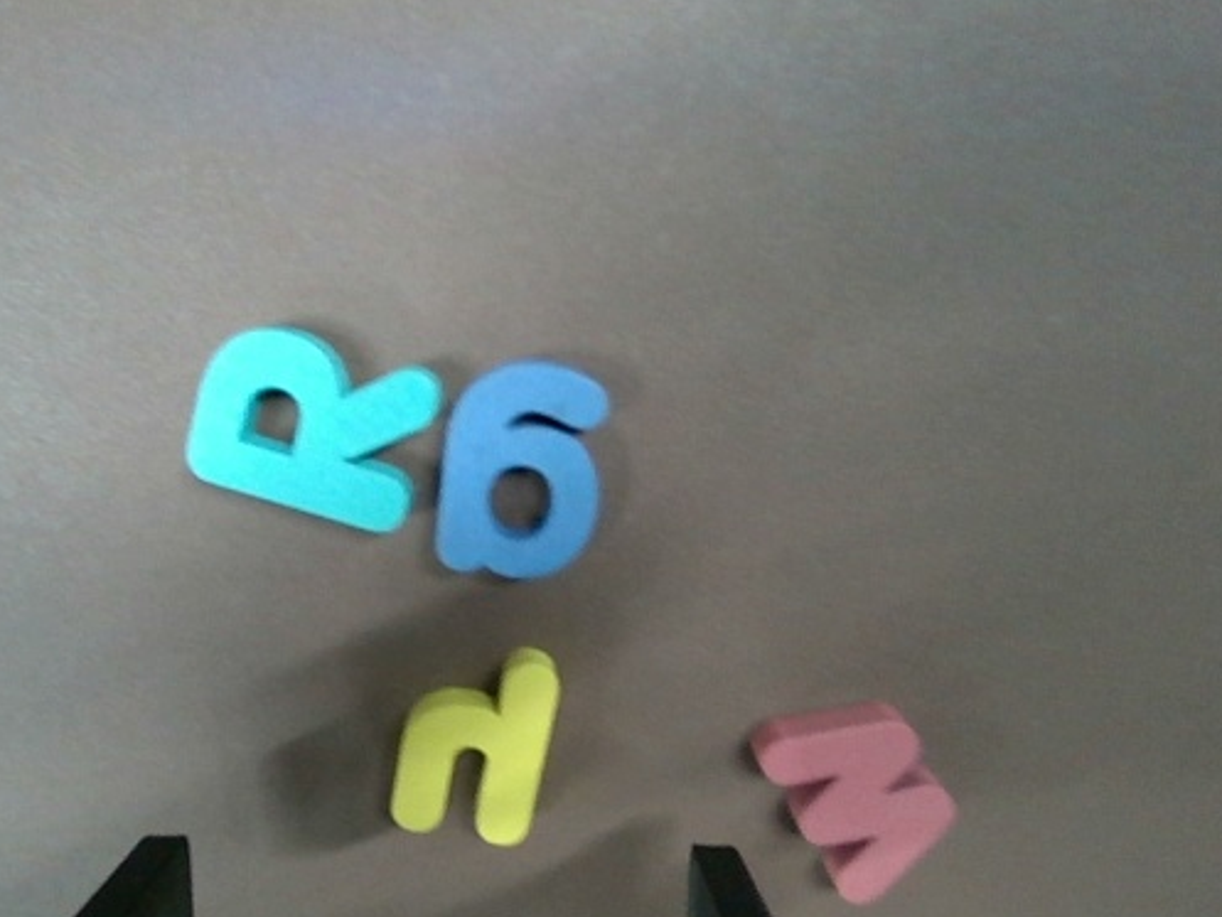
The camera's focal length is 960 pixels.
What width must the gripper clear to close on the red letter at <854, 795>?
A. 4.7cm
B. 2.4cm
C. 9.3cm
B

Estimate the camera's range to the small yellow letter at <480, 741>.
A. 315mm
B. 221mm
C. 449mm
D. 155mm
D

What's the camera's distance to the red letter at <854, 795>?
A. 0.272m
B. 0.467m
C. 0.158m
C

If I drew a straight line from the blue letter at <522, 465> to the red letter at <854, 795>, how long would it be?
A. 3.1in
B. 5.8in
A

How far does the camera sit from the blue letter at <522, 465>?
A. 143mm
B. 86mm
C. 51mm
A

